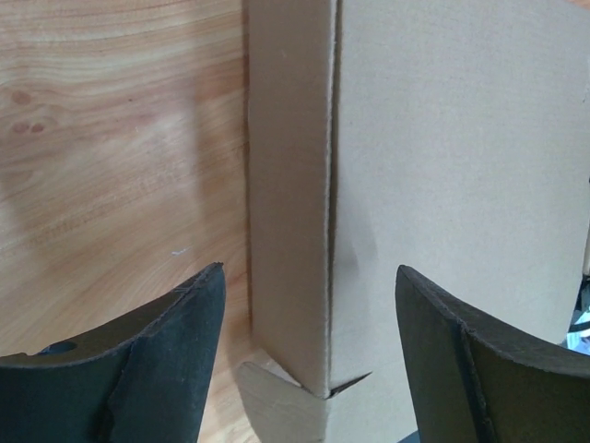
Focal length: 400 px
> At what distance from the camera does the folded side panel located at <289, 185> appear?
164mm
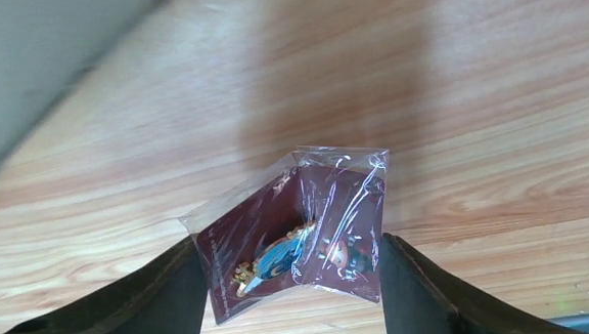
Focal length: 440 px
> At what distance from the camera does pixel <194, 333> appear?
120mm
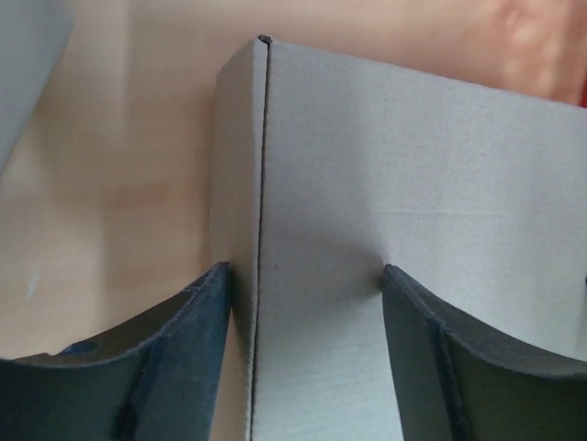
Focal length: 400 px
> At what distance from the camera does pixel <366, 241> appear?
146mm
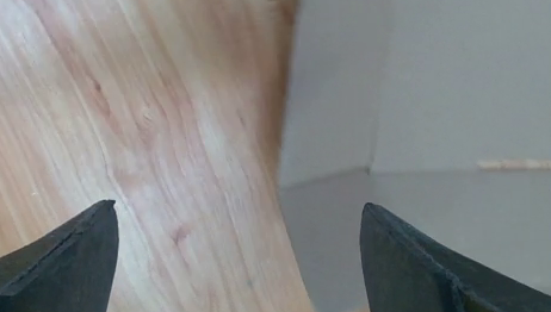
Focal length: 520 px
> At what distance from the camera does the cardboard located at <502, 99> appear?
258mm
